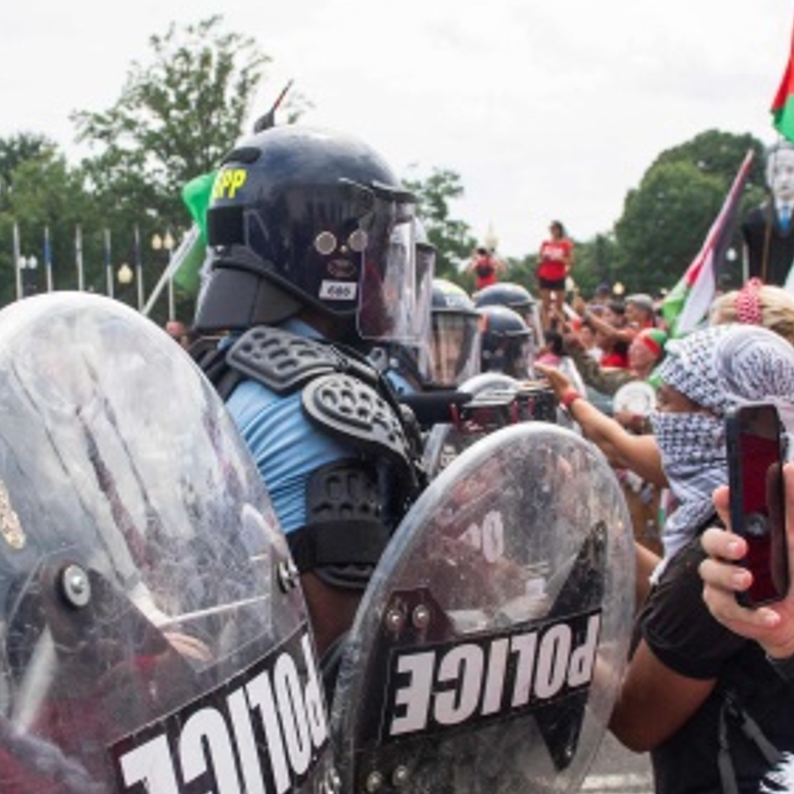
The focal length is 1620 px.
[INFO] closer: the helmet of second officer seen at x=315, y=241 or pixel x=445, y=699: pixel x=445, y=699
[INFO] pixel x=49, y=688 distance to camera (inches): 36.3
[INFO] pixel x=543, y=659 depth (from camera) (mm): 1571
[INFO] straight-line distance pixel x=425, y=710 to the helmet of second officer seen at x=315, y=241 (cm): 64.2
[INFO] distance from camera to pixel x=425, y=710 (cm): 144.0
